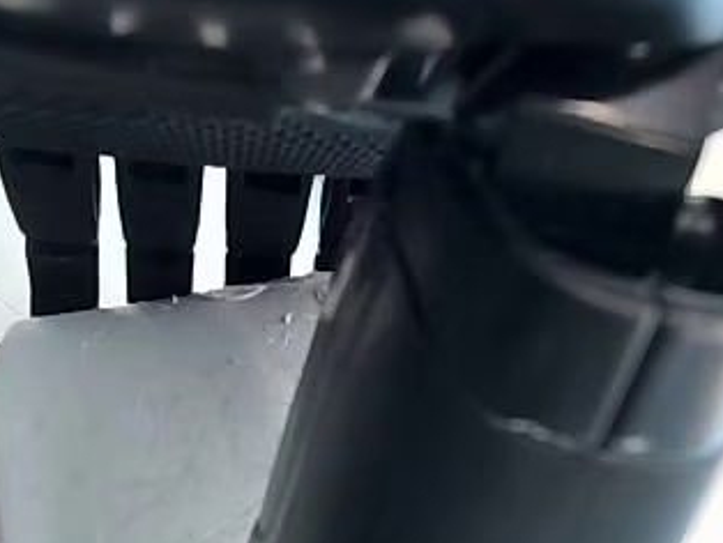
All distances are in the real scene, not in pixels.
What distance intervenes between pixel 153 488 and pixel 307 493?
51 mm

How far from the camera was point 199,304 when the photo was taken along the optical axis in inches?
4.73

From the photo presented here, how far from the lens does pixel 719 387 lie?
46 mm

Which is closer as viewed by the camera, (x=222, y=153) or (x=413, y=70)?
(x=413, y=70)

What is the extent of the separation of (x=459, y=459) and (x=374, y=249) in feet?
0.056

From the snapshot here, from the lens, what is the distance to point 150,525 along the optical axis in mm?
96

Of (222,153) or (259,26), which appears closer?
(259,26)

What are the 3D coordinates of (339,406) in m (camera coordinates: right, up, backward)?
(-0.002, -0.010, -0.053)

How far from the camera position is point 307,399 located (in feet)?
0.193

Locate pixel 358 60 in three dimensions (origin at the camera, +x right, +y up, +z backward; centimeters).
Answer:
(-0.1, 1.5, -5.2)

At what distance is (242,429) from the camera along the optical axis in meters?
0.104

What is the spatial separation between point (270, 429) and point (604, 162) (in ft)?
0.228

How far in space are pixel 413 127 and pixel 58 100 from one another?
0.028m

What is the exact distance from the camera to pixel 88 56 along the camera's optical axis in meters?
0.049

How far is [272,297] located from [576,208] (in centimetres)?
7.7

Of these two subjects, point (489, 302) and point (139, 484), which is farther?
point (139, 484)

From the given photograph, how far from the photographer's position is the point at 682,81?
0.052 m

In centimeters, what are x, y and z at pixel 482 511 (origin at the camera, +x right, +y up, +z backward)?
(0.8, -1.7, -4.9)

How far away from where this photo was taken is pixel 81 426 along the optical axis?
0.101m

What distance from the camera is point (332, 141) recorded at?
0.217ft
